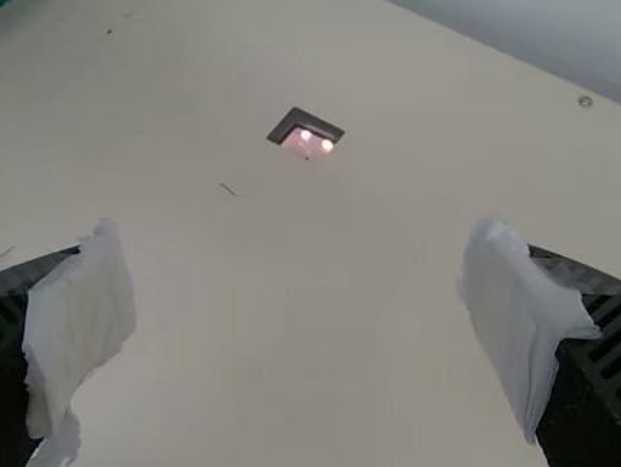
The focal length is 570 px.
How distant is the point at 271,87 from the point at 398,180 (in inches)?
6.76

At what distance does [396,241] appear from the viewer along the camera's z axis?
50.8 cm

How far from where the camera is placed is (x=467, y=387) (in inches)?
17.36

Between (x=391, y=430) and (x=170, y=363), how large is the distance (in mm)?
181

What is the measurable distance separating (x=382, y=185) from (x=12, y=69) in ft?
1.34

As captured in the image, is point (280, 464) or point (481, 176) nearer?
point (280, 464)

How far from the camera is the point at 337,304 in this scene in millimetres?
476

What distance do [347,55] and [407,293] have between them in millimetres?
287

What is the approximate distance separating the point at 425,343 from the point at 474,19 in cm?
41.3

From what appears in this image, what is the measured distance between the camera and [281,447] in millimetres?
417

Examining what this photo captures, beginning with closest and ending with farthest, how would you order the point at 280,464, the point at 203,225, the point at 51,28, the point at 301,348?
the point at 280,464
the point at 301,348
the point at 203,225
the point at 51,28

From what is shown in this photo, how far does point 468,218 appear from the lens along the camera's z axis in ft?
1.71

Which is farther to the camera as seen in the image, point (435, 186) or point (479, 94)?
point (479, 94)

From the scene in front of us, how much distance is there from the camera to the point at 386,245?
1.660ft

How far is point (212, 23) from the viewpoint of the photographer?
2.127 feet

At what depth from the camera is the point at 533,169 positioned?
550mm

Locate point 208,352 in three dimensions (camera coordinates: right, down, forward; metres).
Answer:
(-0.082, 0.096, 0.454)

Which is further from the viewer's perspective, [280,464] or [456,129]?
[456,129]

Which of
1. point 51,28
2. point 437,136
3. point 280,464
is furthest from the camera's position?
point 51,28

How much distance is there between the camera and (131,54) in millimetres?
623

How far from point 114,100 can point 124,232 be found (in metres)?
0.16

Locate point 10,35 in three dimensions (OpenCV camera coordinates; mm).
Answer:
(-327, -216, 636)

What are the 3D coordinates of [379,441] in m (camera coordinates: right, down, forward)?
(0.052, 0.158, 0.419)
